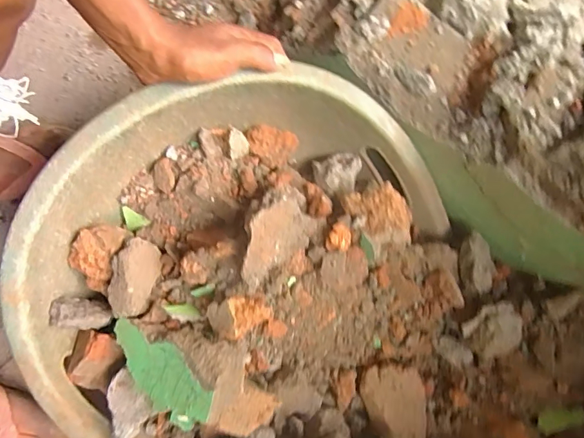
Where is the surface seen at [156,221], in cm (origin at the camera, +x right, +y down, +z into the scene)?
(-14.8, 0.3, 48.4)

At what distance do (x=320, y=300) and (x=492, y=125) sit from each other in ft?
0.76

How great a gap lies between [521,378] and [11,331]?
0.47 meters

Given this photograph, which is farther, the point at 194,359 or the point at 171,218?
the point at 171,218

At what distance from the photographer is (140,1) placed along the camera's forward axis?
0.36 meters

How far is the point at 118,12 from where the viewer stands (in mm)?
352

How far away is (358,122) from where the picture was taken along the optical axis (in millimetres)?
467

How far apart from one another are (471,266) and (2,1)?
0.43 m

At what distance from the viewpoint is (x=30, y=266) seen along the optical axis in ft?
1.28

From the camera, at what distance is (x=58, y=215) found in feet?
1.34

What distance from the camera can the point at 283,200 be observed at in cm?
40.4

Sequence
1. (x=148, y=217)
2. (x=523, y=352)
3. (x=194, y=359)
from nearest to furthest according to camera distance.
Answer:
(x=194, y=359)
(x=523, y=352)
(x=148, y=217)

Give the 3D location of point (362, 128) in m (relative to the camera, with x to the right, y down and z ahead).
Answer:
(0.072, -0.093, 0.473)

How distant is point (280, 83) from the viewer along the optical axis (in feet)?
1.41

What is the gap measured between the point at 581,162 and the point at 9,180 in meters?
0.58

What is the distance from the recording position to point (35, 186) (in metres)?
0.38

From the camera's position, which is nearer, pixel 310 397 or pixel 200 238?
pixel 310 397

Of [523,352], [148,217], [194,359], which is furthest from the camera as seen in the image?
[148,217]

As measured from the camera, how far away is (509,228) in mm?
463

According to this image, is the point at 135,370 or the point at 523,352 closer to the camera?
the point at 135,370

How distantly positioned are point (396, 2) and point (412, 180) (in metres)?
0.19

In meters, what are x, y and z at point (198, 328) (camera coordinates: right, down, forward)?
(-0.091, 0.106, 0.428)

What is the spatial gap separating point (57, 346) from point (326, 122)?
35.2 centimetres
